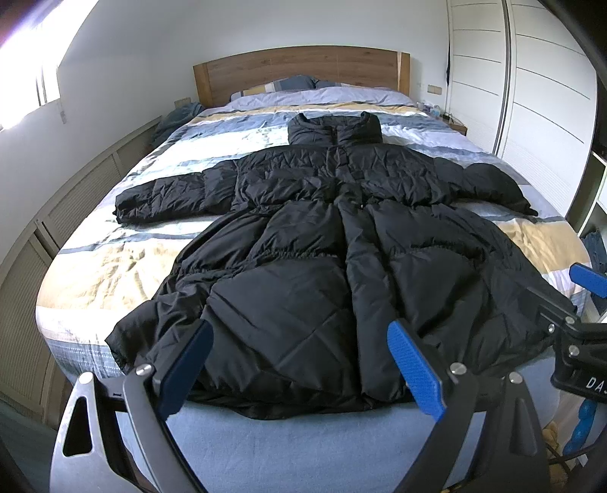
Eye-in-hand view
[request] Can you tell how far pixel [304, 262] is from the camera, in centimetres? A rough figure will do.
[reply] 27 centimetres.
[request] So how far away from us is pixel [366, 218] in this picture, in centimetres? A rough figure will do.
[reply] 36 centimetres.
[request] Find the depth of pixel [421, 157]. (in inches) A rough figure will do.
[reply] 22 inches.
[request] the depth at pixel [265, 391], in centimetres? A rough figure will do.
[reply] 17 centimetres.
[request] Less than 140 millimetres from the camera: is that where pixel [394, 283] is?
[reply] Nope.
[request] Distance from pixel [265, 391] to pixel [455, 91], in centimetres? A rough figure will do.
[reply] 257 centimetres.
